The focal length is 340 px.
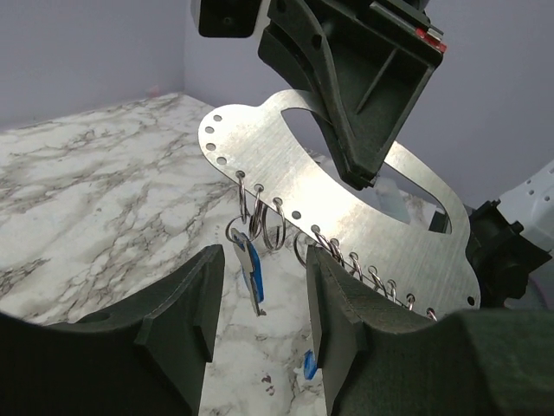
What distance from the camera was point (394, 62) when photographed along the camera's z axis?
7.45 inches

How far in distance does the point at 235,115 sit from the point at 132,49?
733 millimetres

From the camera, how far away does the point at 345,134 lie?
16.7 centimetres

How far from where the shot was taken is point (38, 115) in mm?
640

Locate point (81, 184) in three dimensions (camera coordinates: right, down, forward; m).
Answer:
(-0.302, -0.043, 0.514)

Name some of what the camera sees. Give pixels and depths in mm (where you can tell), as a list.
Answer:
- marbled counter [104, 200]: 495 mm
- blue-tagged key [252, 269]
- perforated metal plate [286, 173]: 155 mm

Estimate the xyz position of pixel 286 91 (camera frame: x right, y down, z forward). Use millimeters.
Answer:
(3, -64, 179)

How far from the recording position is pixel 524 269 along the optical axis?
1.205 ft

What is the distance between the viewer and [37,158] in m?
0.545

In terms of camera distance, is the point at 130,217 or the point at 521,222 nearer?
the point at 521,222

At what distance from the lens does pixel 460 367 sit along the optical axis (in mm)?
34

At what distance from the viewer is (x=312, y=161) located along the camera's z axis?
0.161 m

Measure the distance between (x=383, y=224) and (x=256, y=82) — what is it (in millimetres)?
739

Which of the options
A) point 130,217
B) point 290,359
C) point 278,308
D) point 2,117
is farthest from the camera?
point 2,117

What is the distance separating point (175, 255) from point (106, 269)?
3.18 inches

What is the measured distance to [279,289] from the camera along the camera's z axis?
431 mm

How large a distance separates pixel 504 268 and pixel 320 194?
1.037 feet

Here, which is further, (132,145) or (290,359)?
(132,145)
